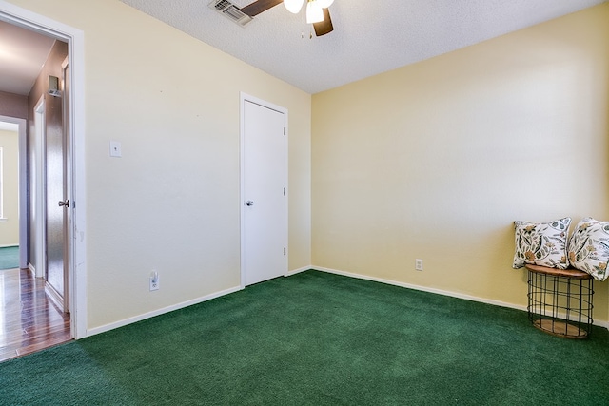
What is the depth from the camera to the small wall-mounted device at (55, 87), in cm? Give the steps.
Edges: (55, 76), (54, 96)
Real span parallel to the image plane ≈ 19.8 cm
Span in the image = sqrt((55 - 54)^2 + (96 - 76)^2) = 20 px
Focal length ≈ 270 px
Depth = focal length * real span / span in the image = 270 * 19.8 / 20 = 267.3 cm
